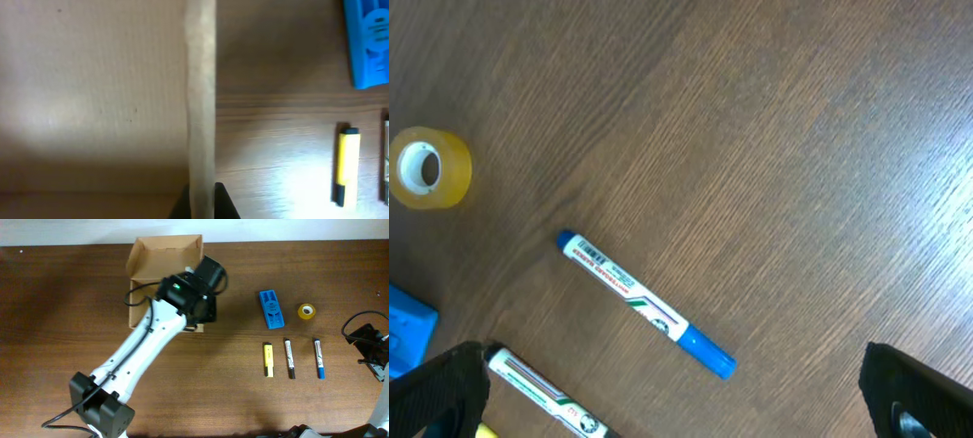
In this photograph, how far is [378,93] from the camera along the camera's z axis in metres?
0.31

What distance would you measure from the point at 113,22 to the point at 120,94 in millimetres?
52

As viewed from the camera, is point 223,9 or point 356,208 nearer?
point 223,9

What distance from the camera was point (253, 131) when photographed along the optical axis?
0.999 ft

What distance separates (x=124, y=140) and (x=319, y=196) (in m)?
0.30

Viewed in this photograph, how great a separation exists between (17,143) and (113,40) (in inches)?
4.24

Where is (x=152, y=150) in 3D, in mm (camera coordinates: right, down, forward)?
(-32, 31, 174)

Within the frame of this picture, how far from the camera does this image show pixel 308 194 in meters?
0.32

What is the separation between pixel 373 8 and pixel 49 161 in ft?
1.29

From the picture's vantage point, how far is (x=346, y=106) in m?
0.31

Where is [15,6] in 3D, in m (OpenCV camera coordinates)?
(-0.126, -0.073, 0.166)

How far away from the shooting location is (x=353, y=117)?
313mm

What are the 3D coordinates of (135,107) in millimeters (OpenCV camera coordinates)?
(-44, -1, 172)

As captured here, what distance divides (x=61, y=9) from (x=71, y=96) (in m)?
0.06

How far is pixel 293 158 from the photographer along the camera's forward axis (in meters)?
0.31

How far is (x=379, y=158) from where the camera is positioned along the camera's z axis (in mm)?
321

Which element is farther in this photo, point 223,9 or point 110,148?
point 223,9

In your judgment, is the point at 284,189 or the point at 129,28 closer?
the point at 129,28

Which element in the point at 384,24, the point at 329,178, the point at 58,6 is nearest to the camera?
the point at 58,6

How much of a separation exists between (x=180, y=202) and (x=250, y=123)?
9.57 inches

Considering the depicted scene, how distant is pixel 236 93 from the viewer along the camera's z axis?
0.30 metres

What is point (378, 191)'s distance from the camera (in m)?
0.33

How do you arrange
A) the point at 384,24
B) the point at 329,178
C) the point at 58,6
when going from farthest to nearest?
the point at 329,178 → the point at 384,24 → the point at 58,6
